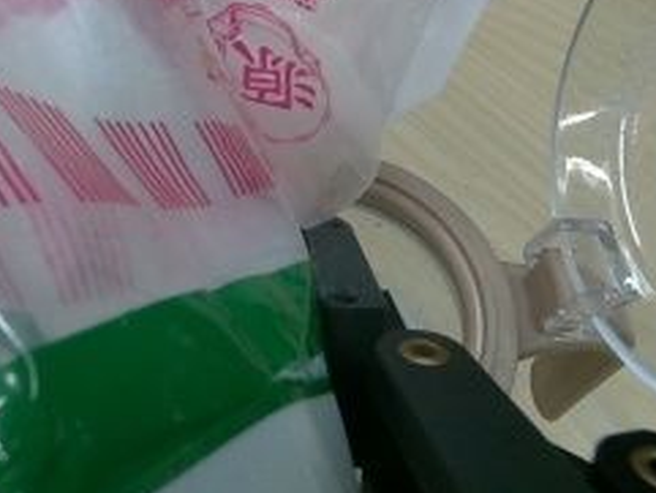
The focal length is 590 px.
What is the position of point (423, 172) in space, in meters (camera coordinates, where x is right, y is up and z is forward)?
(0.038, 0.031, 0.251)

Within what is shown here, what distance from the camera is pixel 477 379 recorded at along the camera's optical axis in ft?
0.233

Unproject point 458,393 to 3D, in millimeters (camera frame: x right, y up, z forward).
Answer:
(14, -16, 69)

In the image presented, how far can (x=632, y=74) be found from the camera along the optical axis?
0.112 meters

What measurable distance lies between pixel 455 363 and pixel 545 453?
1.6 centimetres

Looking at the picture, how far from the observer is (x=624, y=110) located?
11.5 centimetres

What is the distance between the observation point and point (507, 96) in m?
0.276

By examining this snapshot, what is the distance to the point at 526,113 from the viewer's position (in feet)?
0.890

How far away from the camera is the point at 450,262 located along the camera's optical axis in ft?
0.364

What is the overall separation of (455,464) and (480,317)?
0.048 metres

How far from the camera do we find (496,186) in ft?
0.823

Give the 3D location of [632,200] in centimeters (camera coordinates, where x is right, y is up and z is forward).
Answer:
(11.8, 1.9, 25.1)

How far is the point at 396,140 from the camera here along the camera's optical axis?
0.854ft

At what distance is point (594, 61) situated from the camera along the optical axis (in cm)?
11.1
